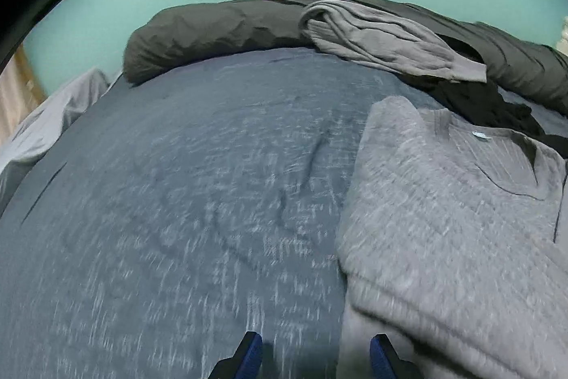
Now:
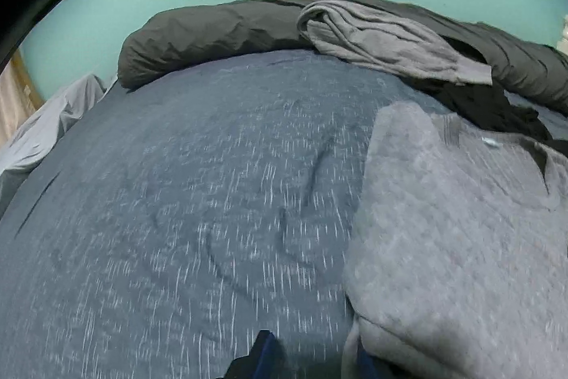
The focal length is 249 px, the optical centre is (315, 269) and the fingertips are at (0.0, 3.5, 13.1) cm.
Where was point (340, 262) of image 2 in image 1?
[333, 236]
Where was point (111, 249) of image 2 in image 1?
[122, 227]
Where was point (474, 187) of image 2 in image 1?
[459, 174]
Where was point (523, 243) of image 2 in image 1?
[504, 224]
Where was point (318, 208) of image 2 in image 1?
[314, 190]
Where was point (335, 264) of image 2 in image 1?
[328, 237]
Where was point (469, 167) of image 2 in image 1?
[457, 157]
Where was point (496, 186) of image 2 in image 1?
[483, 175]
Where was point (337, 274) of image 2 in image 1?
[330, 246]
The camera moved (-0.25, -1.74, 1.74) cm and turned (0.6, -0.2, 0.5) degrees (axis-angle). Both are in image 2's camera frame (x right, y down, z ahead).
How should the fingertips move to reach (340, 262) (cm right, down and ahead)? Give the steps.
Match in image 1: (333, 236)
Lens distortion: small
Without the rotation = (333, 236) rotated by (-0.6, 0.2, -0.5) degrees = (334, 238)
Shift in y = 238 - 262 = -24 px
Pixels from centre = 238 - 269 = -31 px
Depth = (focal length * move down - pixels from centre * move ahead) / shift = (249 * (-1.74) - (-31) * 1.74) / (-24) = (-433.26 - (-53.94)) / (-24) = -379.32 / (-24) = 15.8 cm
Right of the camera = (x - centre x) * depth / focal length = (340 - 315) * 15.8 / 249 = 1.6 cm
Down from the camera = (y - centre y) * depth / focal length = (262 - 269) * 15.8 / 249 = -0.4 cm
From the fingertips = (right, down, depth) - fingertips = (1.6, -0.4, 15.8) - (0.0, 3.5, 13.1) = (1.6, -3.9, 2.7) cm
Would closing now pinch that exact spot? no
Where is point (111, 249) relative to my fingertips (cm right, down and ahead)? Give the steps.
Match in image 1: (122, 227)
Lens distortion: too large to triangulate
Estimated depth: about 16.0 cm
Right of the camera: about -17.5 cm
Down from the camera: about -1.8 cm
From the fingertips = (right, down, depth) - fingertips = (-17.5, -1.8, 16.0) - (0.0, 3.5, 13.1) = (-17.5, -5.3, 2.9) cm
Would closing now pinch that exact spot? no
